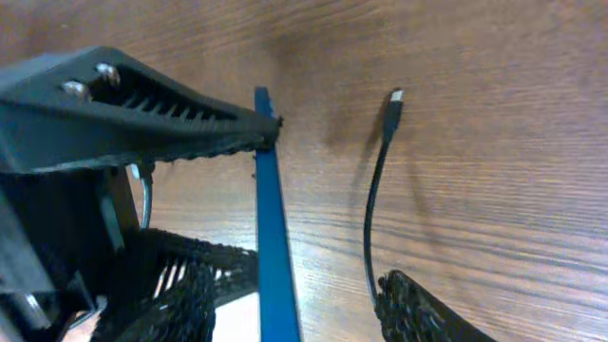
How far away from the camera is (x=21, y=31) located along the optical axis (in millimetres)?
504

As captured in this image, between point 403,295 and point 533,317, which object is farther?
point 533,317

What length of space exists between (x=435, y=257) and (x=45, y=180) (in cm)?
19.7

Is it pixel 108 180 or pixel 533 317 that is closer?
pixel 108 180

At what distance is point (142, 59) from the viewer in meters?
0.332

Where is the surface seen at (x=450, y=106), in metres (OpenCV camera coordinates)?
(0.086, -0.036, 0.177)

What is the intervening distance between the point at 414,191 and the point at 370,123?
0.052 meters

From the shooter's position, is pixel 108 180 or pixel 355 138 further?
pixel 355 138

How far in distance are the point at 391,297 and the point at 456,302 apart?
0.127 meters

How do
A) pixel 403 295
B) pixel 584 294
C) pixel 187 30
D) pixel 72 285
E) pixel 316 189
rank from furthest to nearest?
pixel 187 30 > pixel 316 189 > pixel 584 294 > pixel 72 285 > pixel 403 295

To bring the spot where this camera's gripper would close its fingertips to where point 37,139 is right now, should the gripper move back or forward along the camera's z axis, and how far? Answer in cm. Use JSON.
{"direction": "back", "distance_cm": 1.7}

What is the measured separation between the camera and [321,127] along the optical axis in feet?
0.734

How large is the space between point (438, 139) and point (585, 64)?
72 millimetres

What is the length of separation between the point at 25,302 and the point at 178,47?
0.252m

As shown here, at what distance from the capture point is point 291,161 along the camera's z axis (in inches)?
9.50

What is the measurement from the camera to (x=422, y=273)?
0.196 meters

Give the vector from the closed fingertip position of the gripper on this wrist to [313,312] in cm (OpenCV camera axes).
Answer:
(1.0, 7.9, 15.0)

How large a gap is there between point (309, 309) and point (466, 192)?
0.150 m

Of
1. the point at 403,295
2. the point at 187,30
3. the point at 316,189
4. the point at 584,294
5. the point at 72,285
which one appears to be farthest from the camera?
the point at 187,30

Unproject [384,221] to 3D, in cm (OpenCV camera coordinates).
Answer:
(5.5, 3.5, 20.6)

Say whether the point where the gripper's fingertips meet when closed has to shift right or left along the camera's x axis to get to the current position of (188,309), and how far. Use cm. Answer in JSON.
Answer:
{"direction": "left", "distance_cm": 2.8}

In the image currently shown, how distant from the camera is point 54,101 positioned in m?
0.080

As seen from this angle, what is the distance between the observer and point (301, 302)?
250mm

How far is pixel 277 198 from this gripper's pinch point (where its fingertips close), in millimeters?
28

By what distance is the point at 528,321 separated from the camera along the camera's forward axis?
6.59 inches

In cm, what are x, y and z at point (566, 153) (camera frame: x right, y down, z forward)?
(13.2, -0.8, 15.1)

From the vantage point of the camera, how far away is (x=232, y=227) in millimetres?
284
